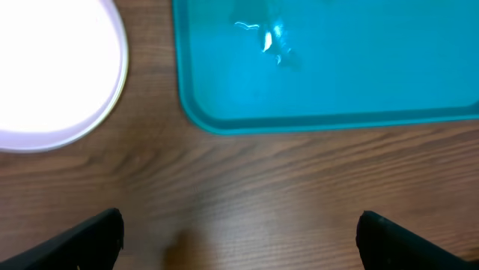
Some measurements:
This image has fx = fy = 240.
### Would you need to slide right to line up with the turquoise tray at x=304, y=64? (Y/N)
Y

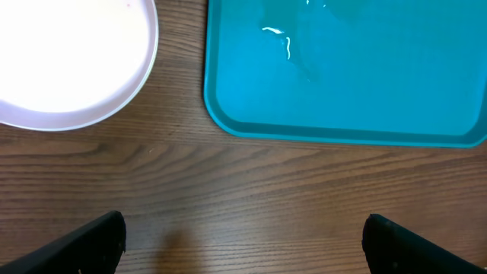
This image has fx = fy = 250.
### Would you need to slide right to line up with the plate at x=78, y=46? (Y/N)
N

